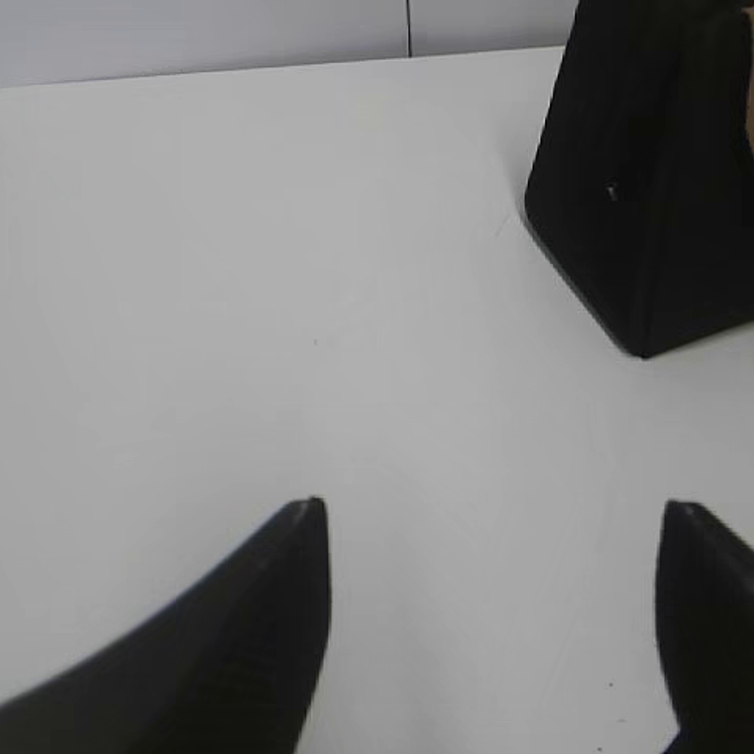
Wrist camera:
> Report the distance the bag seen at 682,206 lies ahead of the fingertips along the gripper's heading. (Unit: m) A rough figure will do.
0.31
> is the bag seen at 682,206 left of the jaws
No
